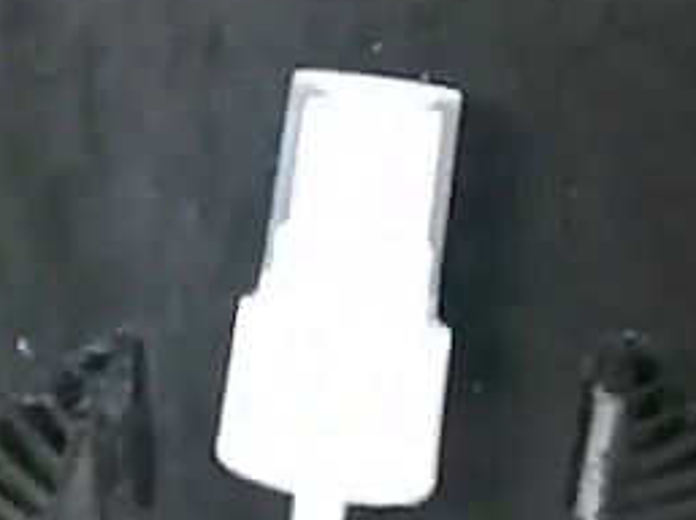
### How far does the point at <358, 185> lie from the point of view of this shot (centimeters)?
12.1 centimeters.

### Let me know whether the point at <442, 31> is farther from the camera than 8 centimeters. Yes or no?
Yes.

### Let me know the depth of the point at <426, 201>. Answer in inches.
4.8 inches.

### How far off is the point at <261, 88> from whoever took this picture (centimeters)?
13.1 centimeters.

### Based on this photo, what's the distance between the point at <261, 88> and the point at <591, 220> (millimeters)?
37 millimeters.

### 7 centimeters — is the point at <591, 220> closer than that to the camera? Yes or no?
No.

